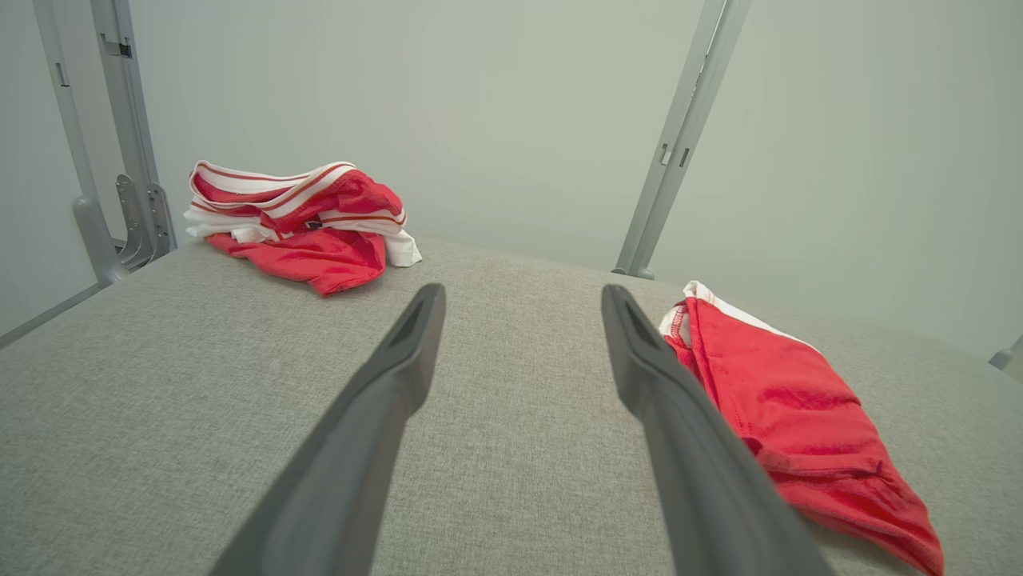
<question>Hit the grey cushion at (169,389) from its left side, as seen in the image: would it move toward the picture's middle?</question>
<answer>yes</answer>
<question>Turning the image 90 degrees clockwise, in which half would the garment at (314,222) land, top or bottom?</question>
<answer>top</answer>
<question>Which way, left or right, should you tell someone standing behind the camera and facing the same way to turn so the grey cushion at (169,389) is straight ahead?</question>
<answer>left</answer>
